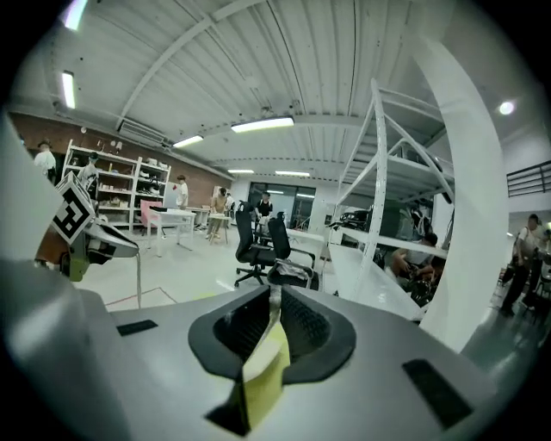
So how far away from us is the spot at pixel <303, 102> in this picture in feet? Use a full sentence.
The distance between the lens and the spot at pixel <303, 102> is 5.4ft.
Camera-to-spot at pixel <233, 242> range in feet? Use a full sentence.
In this image, the depth of the spot at pixel <233, 242> is roughly 12.4ft.
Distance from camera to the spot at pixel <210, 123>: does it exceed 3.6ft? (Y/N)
Y
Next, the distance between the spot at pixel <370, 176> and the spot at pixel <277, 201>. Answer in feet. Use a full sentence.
The direct distance between the spot at pixel <370, 176> and the spot at pixel <277, 201> works out to 13.8ft.
